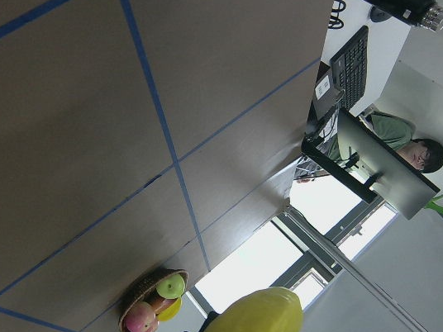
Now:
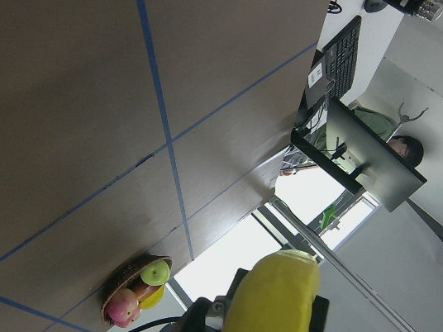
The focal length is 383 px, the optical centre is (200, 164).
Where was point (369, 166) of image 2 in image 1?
[382, 175]
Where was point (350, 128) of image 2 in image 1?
[361, 138]
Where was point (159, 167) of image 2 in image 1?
[167, 186]
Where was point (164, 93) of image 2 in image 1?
[167, 118]
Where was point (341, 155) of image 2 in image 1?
[355, 164]
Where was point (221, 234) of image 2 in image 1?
[237, 245]
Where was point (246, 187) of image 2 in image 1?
[259, 199]
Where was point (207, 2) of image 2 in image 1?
[203, 33]
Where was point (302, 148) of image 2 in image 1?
[315, 158]
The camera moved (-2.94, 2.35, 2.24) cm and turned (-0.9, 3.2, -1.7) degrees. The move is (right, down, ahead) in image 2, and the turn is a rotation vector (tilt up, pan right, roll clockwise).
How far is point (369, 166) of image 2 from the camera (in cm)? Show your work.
In image 1: (382, 175)
Lens distortion: small
Corrected for the turn = (382, 175) rotated by (0.9, -3.2, 1.7) degrees = (356, 174)
Parallax in x = 356 - 369 = -13 px
Pixels from centre = 356 - 200 = 156 px
Depth = (focal length * move right - pixels from centre * move ahead) / parallax = (383 * (-2.94) - 156 * 2.24) / (-13) = (-1126.02 - 349.44) / (-13) = -1475.46 / (-13) = 113.5 cm
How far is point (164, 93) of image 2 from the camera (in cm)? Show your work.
In image 1: (167, 118)
Lens distortion: small
Corrected for the turn = (167, 118) rotated by (0.9, -3.2, 1.7) degrees = (147, 110)
Parallax in x = 147 - 164 = -17 px
Pixels from centre = 147 - 200 = -53 px
Depth = (focal length * move right - pixels from centre * move ahead) / parallax = (383 * (-2.94) - (-53) * 2.24) / (-17) = (-1126.02 - (-118.72)) / (-17) = -1007.3 / (-17) = 59.3 cm
